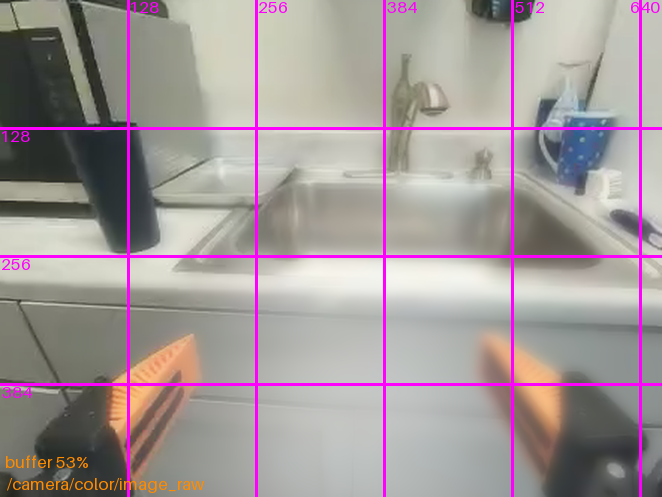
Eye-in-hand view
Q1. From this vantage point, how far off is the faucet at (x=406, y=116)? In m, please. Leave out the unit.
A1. 0.733

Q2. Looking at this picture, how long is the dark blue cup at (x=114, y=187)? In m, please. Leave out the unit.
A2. 0.170

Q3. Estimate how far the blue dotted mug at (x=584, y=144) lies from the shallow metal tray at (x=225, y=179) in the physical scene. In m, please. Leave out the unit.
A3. 0.741

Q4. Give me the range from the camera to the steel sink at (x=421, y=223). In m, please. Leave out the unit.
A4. 0.825

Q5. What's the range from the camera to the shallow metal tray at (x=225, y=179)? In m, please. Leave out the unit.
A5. 0.766

